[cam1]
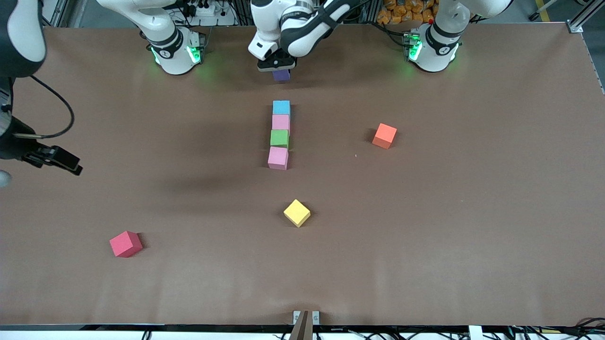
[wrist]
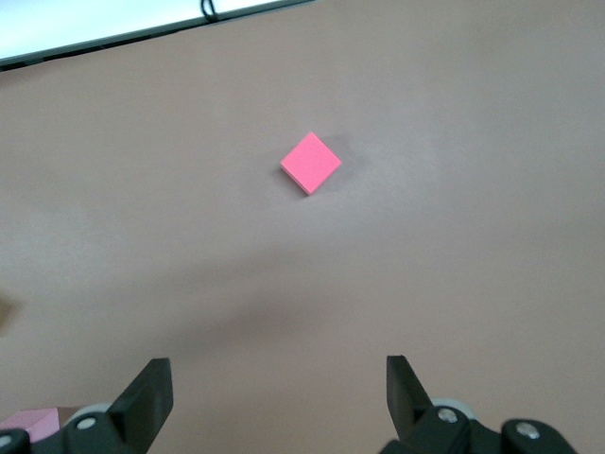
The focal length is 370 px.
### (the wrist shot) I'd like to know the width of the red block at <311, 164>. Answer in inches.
2.5 in

